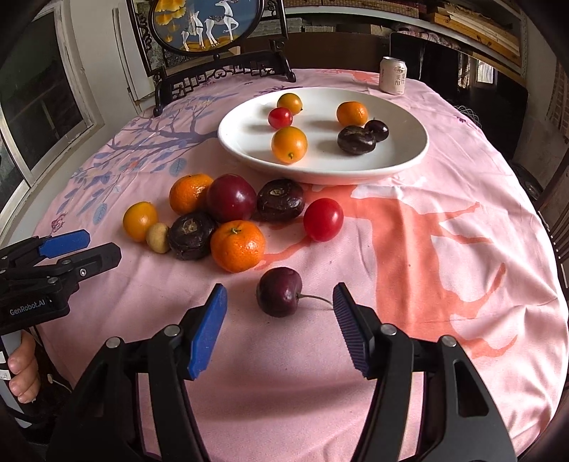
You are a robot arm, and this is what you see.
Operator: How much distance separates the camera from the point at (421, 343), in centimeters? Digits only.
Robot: 6.7
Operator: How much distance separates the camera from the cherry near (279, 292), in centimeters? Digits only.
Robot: 11.8
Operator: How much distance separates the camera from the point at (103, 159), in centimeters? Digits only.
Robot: 35.0
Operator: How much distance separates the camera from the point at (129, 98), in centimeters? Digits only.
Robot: 100.2
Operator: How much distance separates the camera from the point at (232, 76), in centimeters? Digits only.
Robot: 55.4
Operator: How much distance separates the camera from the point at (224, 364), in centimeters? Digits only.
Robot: 11.3
